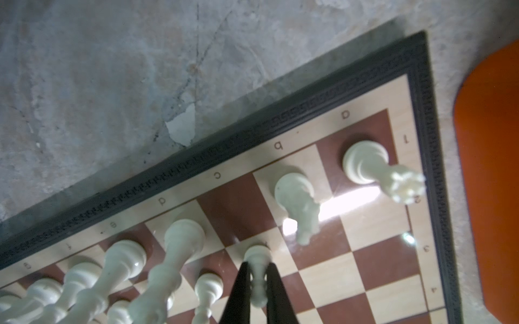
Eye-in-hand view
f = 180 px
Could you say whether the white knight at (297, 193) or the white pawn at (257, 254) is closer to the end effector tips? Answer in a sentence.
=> It's the white pawn that's closer.
